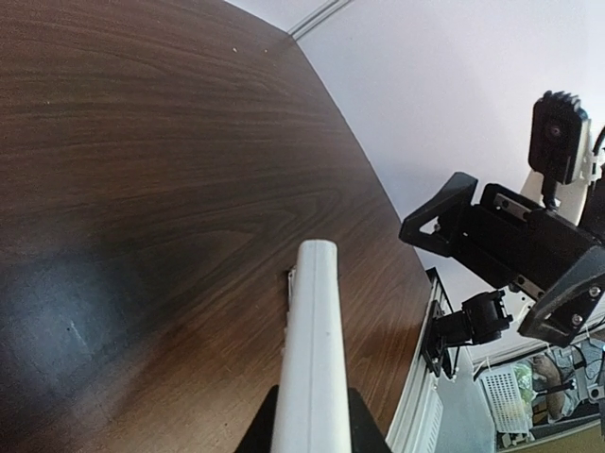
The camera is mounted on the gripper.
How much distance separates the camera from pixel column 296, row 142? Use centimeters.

around 43.1 cm

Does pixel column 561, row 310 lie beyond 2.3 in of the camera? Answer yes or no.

yes

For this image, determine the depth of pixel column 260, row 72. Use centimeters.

around 44.0 cm

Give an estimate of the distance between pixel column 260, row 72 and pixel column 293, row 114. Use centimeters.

around 8.6 cm

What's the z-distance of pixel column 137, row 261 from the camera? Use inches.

around 7.1 in

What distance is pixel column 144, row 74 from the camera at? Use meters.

around 0.242 m

